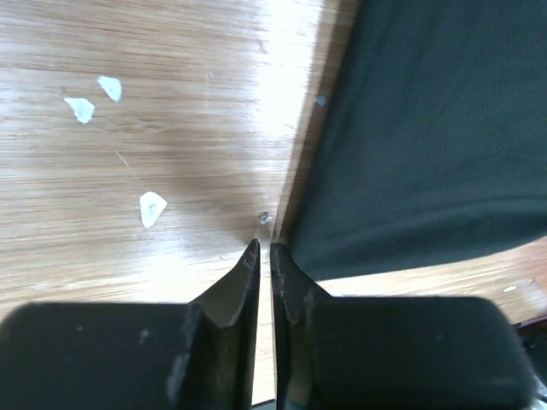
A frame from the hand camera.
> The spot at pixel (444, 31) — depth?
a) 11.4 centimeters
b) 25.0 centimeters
a
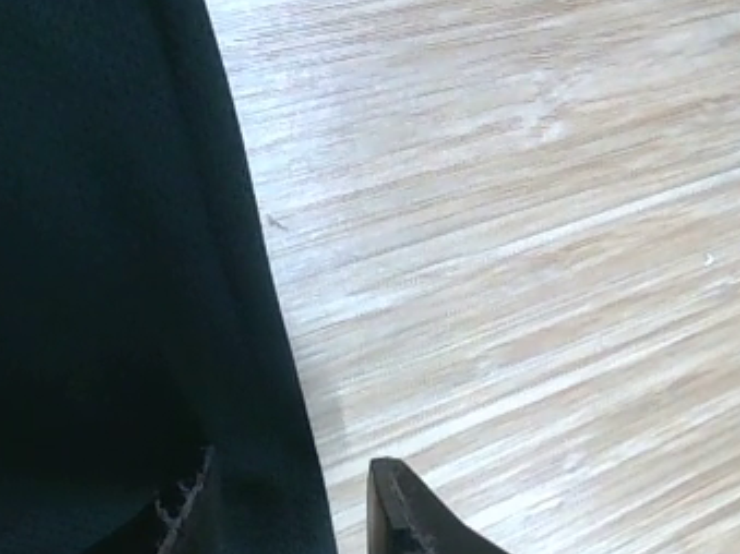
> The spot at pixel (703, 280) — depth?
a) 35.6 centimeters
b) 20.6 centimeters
b
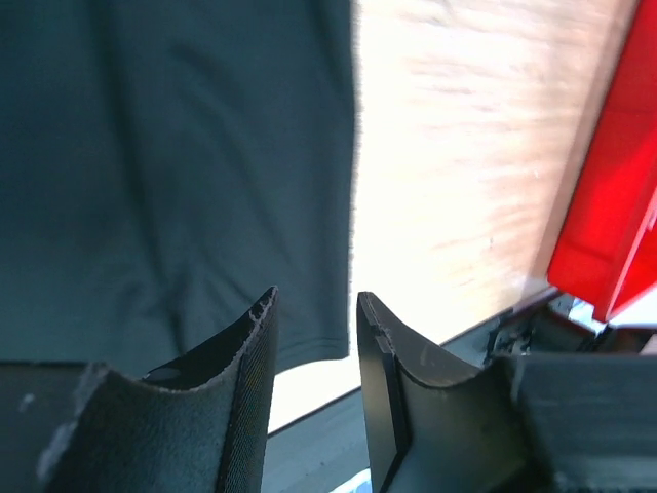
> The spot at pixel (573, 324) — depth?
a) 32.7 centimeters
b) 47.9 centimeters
b
